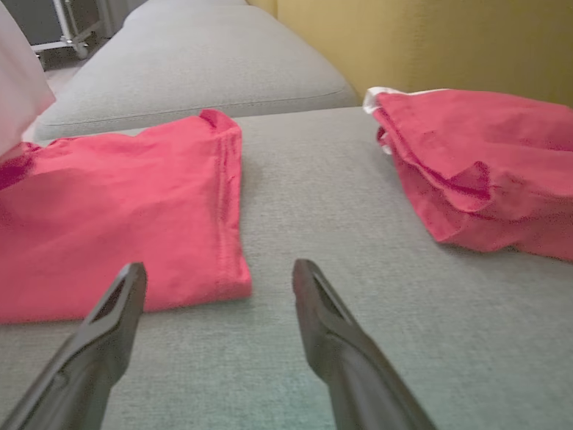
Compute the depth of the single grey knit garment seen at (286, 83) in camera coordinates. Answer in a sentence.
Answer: This photo doesn't show any single grey knit garment.
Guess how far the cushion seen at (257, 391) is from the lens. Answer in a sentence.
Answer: The distance between the camera and the cushion seen at (257, 391) comes out to 5.8 inches.
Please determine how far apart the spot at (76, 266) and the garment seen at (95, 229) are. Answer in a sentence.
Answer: The spot at (76, 266) and the garment seen at (95, 229) sit about 1.0 inches from each other.
